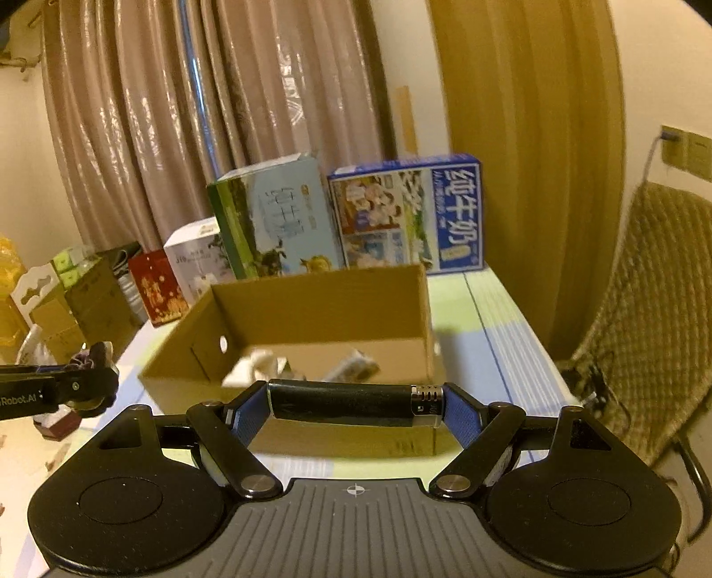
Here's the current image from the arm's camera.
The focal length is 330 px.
the point at column 405, row 283 depth value	44.7cm
farther from lens, the point at column 499, row 217 or the point at column 370, row 44	the point at column 370, row 44
camera depth of the point at column 490, row 278	61.2cm
the point at column 580, row 88 camera range	50.5cm
